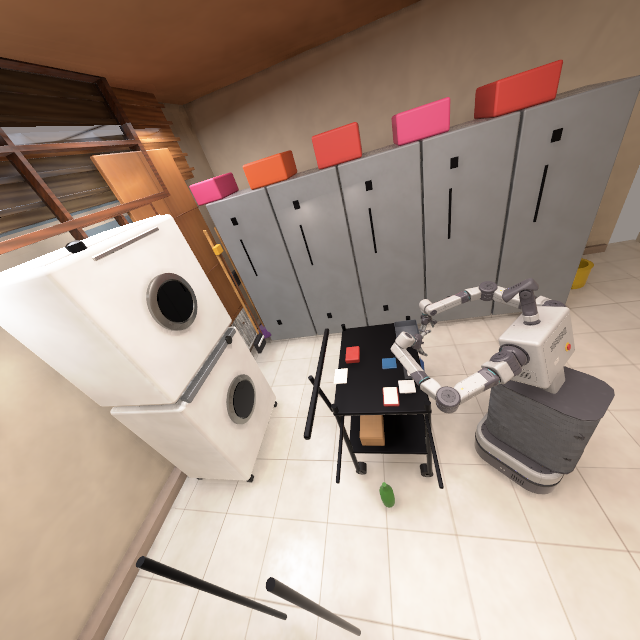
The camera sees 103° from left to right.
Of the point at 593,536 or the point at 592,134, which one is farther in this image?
the point at 592,134

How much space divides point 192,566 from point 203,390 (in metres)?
1.290

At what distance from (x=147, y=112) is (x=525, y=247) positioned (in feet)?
12.518

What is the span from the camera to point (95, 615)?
5.375 ft

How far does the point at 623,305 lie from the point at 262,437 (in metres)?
3.917

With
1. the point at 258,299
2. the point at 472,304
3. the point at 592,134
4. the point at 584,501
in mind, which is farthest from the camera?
the point at 258,299

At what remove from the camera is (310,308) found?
124.97 inches

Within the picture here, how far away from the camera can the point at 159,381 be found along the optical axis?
1.411m

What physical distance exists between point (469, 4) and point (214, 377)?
403.6 cm

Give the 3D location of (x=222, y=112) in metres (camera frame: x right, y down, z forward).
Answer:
(-1.205, -2.564, 3.096)

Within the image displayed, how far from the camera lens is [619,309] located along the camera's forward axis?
2583 millimetres

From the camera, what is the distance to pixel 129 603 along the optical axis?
1721 mm

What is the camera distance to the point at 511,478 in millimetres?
1677

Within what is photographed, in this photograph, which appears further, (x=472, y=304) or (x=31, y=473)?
(x=472, y=304)

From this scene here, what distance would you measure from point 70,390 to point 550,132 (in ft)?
12.806

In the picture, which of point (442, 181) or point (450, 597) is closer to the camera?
point (450, 597)

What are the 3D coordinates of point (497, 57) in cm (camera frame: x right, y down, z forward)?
(177.8, -263.0, 251.0)

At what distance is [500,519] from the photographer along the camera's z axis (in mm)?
1571

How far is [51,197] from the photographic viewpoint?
1.479 m

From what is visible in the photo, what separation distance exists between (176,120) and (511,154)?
3.529 m

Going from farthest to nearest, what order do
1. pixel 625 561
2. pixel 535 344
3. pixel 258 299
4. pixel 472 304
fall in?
1. pixel 258 299
2. pixel 472 304
3. pixel 625 561
4. pixel 535 344

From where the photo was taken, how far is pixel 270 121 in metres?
3.082

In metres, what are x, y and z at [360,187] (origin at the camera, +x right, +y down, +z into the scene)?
(0.368, -1.204, 2.277)
